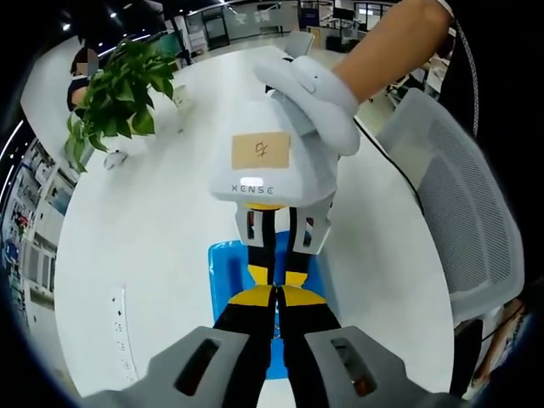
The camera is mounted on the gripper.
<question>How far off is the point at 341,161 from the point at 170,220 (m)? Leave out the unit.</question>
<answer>0.34</answer>
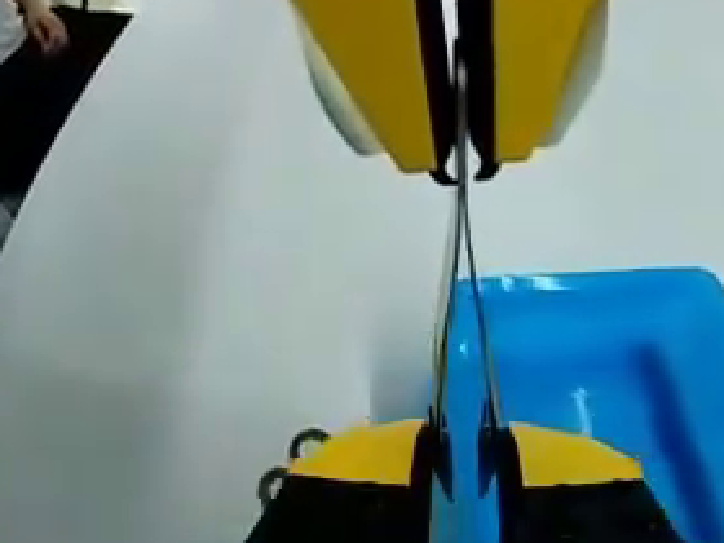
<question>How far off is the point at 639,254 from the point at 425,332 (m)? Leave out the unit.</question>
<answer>0.13</answer>
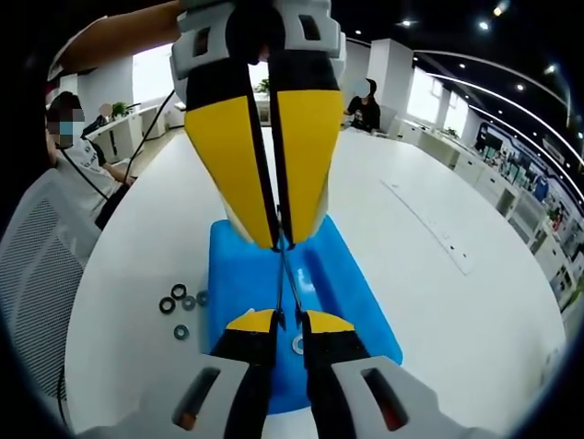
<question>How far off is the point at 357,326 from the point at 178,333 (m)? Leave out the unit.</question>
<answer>0.16</answer>
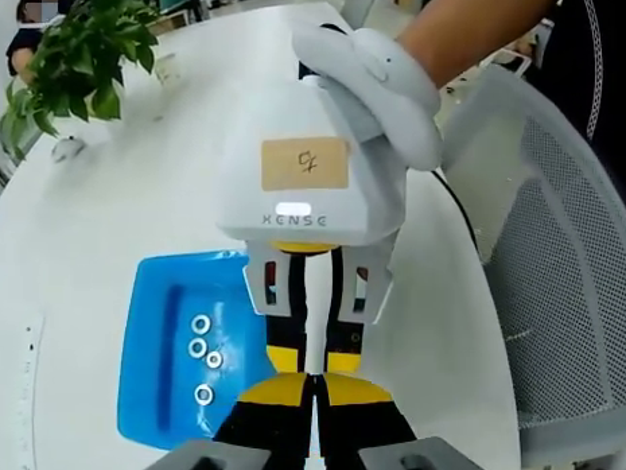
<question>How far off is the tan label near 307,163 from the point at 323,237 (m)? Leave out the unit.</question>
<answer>0.02</answer>
